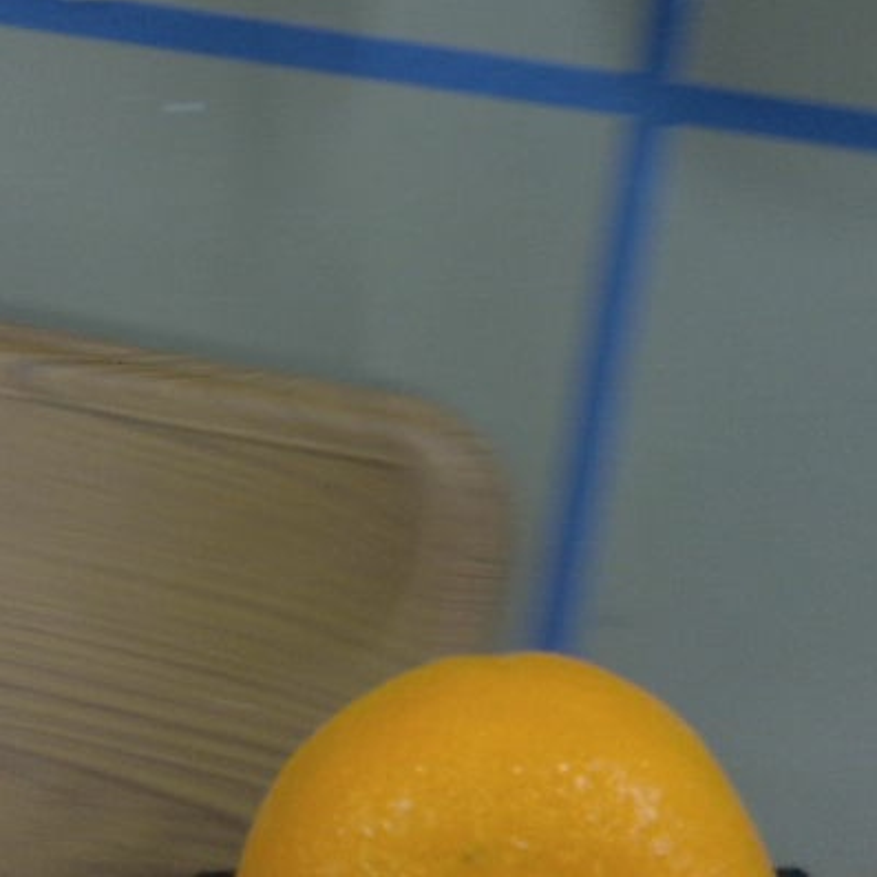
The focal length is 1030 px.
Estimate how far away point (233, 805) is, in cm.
24.1
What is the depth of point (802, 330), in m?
0.26
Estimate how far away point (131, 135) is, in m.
0.25
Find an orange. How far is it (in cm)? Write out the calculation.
Location: (533, 765)
Opposite edges: (286, 765), (716, 765)
Size in pixels = 716 - 286 = 430 px
Real size ≈ 5.6 cm
Depth = focal length × real size / size in pixels = 1030 × 5.6 / 430 = 13.4 cm
